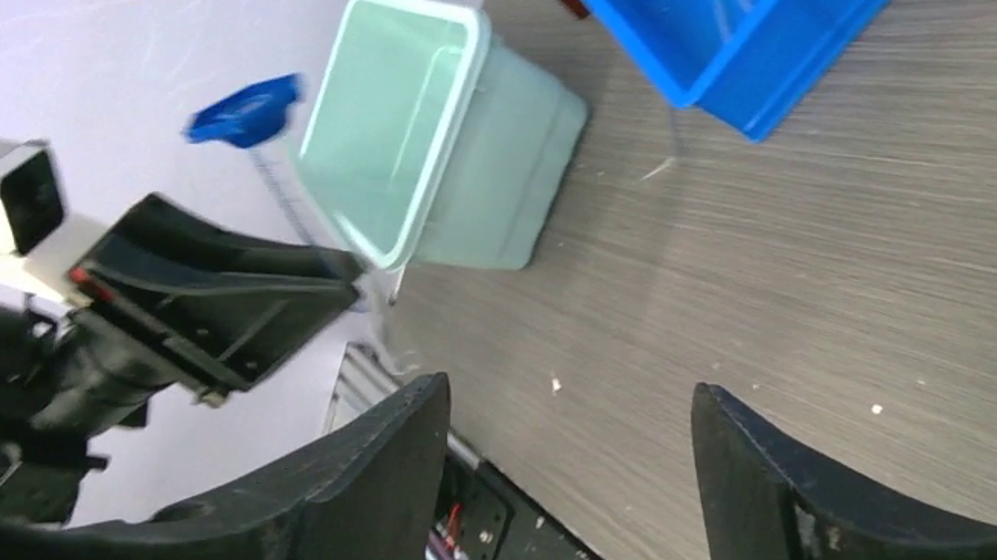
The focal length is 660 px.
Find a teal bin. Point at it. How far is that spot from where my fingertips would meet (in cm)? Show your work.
Where the fingertips would meet: at (565, 389), depth ≈ 14.9 cm
Teal bin: at (443, 132), depth ≈ 49.7 cm
Forward = object depth - fingertip depth = 49.7 - 14.9 = 34.8 cm
Right of the fingertips ≈ -9.9 cm
Down from the fingertips ≈ -15.4 cm
Straight-line distance = √(forward² + right² + down²) = √(34.8² + (-9.9)² + (-15.4)²) = 39.3 cm
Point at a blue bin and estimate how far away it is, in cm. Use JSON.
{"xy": [703, 2], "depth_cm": 51.7}
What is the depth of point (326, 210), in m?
0.631
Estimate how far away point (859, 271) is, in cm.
39.9
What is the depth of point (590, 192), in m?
0.585
